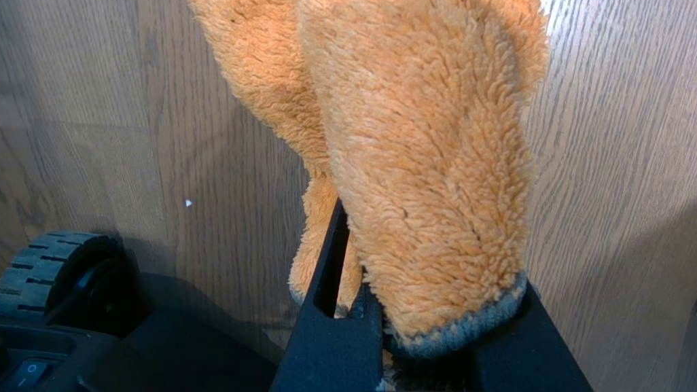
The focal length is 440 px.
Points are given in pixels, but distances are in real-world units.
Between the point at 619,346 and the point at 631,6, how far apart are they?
40.3 cm

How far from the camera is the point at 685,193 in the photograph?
0.44 meters

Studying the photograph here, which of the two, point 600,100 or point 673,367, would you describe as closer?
point 600,100

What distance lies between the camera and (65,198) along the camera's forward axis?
0.51 m

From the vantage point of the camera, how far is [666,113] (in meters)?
0.41

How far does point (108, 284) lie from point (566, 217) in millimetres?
501

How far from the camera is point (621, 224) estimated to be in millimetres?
457

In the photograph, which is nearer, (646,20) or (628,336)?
(646,20)

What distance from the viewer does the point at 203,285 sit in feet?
1.75

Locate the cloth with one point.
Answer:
[411, 142]

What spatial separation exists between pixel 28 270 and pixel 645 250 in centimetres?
63.6

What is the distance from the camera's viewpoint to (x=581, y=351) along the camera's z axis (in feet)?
1.75

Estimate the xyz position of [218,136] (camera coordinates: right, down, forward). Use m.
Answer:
(-0.135, -0.062, 0.456)

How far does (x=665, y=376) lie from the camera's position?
0.55m

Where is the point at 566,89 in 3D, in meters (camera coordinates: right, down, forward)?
(0.209, -0.103, 0.405)

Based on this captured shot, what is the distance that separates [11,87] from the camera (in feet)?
1.50

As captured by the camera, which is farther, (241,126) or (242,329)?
(242,329)

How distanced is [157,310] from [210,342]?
90 millimetres
